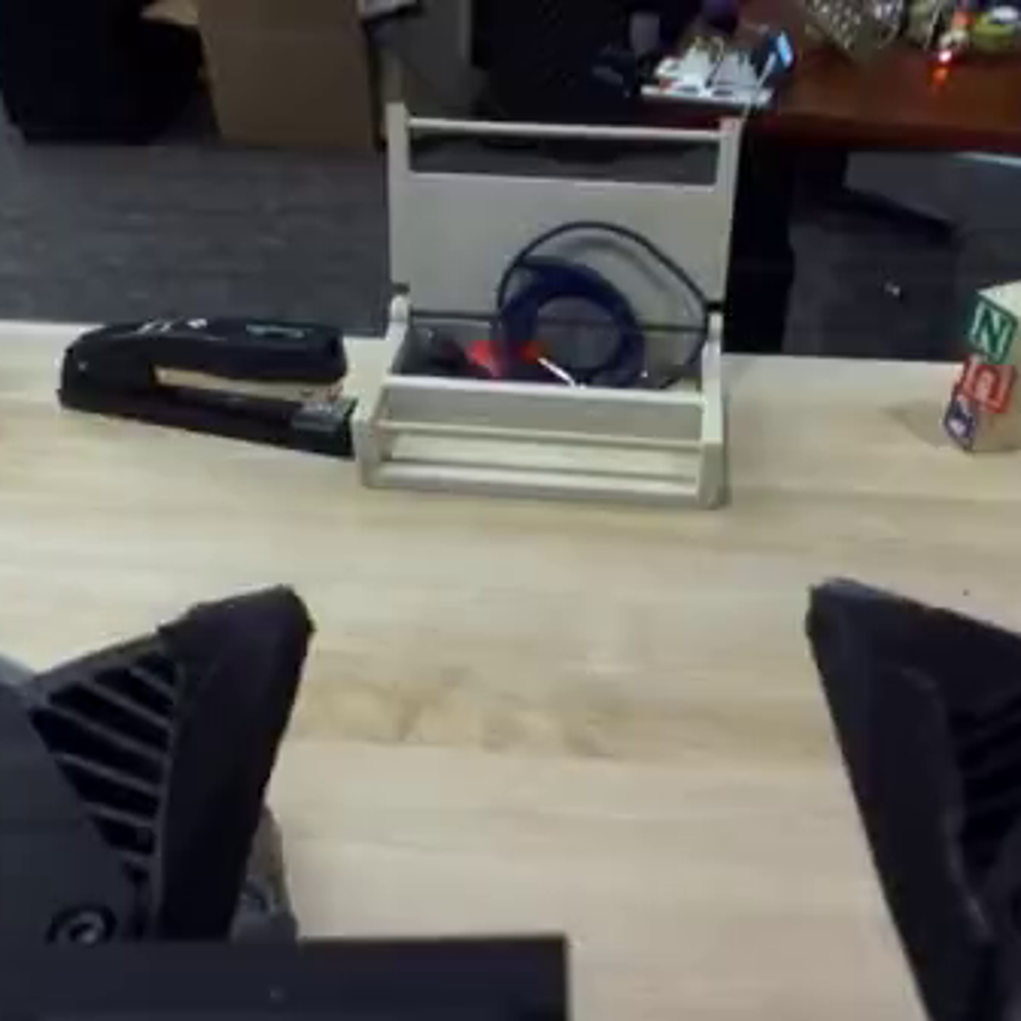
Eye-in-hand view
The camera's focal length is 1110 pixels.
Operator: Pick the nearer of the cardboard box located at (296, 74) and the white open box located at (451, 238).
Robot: the white open box
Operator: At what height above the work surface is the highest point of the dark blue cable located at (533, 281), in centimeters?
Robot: 8.1 cm
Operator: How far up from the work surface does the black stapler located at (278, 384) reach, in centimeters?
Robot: 6.1 cm
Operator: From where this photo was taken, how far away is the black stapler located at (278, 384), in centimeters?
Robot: 59.3 cm
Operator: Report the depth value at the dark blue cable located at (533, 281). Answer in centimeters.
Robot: 60.2 cm
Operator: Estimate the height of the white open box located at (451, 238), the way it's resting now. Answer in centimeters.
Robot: 10.9 cm
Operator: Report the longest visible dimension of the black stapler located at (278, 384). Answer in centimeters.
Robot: 15.3 cm
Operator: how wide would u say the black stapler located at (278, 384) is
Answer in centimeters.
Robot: 6.4 cm
